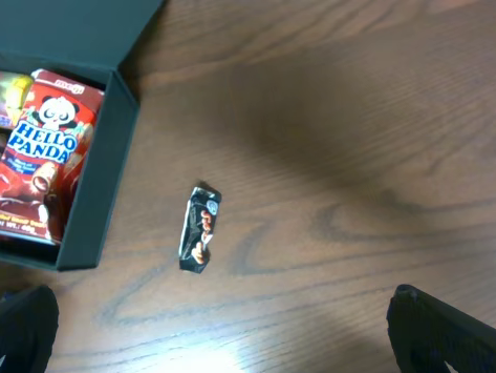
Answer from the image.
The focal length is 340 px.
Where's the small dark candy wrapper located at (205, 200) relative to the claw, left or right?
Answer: left
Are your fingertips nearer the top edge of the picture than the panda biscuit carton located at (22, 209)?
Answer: no
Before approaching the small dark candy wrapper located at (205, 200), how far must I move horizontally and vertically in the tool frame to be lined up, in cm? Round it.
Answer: left: 2cm; down: 8cm
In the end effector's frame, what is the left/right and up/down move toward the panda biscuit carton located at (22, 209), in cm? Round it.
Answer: left: 15cm; down: 5cm
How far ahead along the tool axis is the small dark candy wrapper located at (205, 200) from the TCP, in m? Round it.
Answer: 0.24m
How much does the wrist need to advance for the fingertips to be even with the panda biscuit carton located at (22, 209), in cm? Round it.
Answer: 16cm
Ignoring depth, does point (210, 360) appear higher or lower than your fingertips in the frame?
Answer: lower
